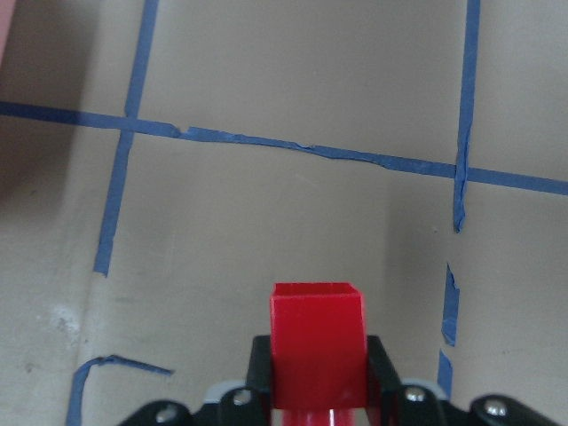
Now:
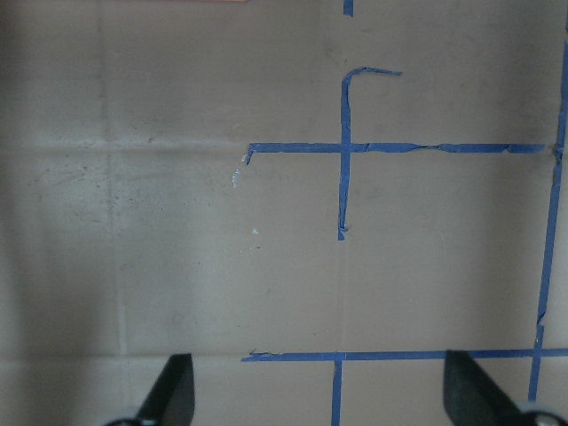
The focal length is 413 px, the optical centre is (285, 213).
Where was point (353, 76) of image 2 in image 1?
[94, 367]
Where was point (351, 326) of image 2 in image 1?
out of view
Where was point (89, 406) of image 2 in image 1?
out of view
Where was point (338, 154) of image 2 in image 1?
out of view
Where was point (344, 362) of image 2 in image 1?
out of view
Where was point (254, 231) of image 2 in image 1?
out of view
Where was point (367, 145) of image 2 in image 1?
out of view
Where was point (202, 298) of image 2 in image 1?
out of view
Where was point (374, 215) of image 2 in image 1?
out of view
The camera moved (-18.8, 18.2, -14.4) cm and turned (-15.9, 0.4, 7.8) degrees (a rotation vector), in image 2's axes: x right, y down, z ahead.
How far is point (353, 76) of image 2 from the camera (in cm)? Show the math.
Same point in image 1: (94, 367)
Lens distortion: small
Without the rotation = (94, 367) rotated by (15.9, -0.4, -7.8) degrees = (117, 269)
Parallax in x = 117 - 353 = -236 px
Pixels from centre = 117 - 285 = -168 px
Depth = (focal length * move right - pixels from centre * move ahead) / parallax = (413 * (-18.8) - (-168) * (-14.4)) / (-236) = (-7764.4 - 2419.2) / (-236) = -10183.6 / (-236) = 43.2 cm
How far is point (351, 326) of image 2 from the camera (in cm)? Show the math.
Same point in image 1: out of view, so can't triangulate
Depth ~ 47.9 cm
